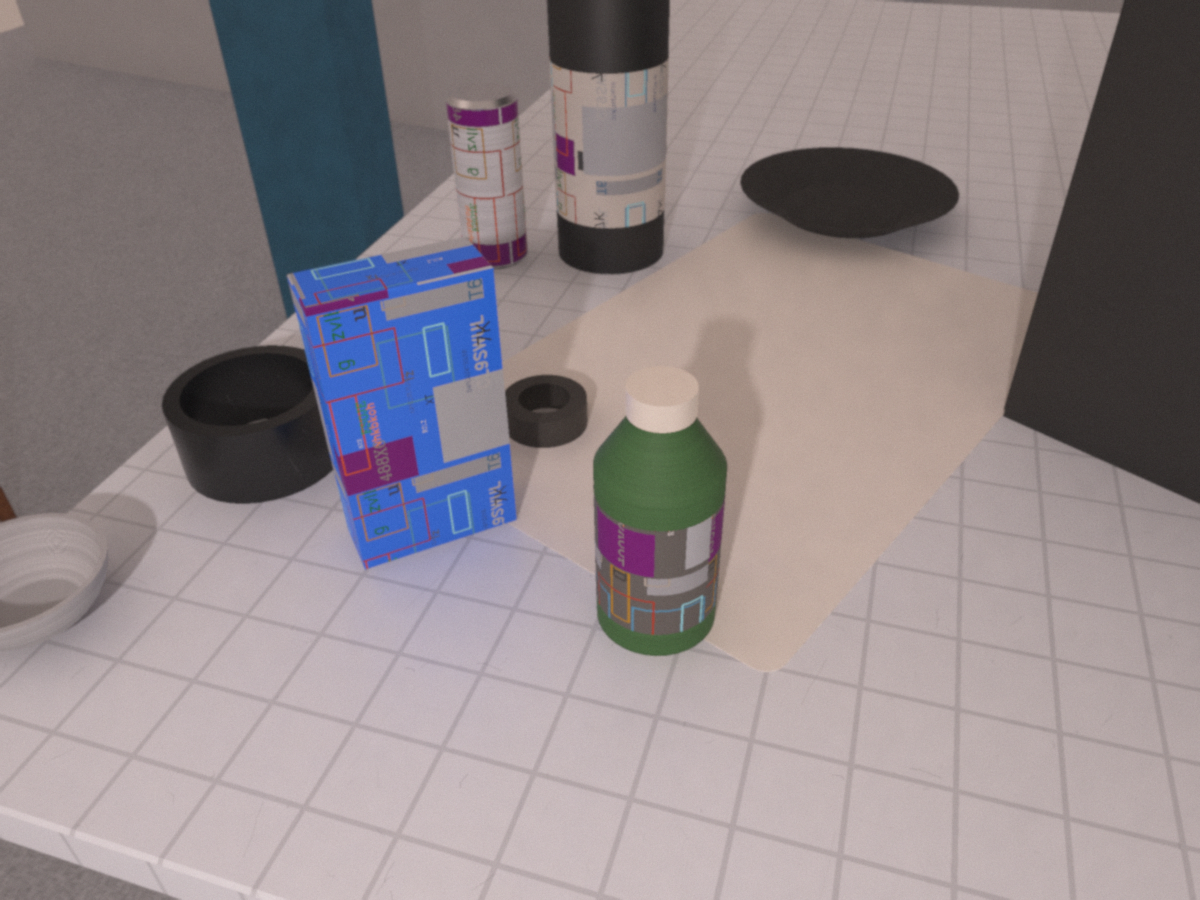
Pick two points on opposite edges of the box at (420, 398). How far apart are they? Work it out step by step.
Physical size ≈ 8.8 cm
Endpoints: (322, 422), (503, 379)
Size in the image = sqrt((503 - 322)^2 + (422 - 379)^2) = 186 px
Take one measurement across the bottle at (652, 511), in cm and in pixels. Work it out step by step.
Physical size ≈ 5.6 cm
Endpoints: (594, 511), (723, 511)
Size in the image = 723 - 594 = 129 px
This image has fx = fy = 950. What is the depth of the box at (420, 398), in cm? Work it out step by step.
Distance from the camera = focal length * physical size / size in the image = 950 * 8.8 / 186 = 44.9 cm
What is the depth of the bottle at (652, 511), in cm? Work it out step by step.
Distance from the camera = focal length * physical size / size in the image = 950 * 5.6 / 129 = 41.2 cm
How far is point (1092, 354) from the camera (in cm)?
53.6
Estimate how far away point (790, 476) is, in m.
0.553
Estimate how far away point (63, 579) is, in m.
0.490
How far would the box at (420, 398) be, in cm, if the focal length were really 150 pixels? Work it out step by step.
Distance from the camera = focal length * physical size / size in the image = 150 * 8.8 / 186 = 7.1 cm
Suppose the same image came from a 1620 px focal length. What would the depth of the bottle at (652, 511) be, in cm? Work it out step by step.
Distance from the camera = focal length * physical size / size in the image = 1620 * 5.6 / 129 = 70.3 cm
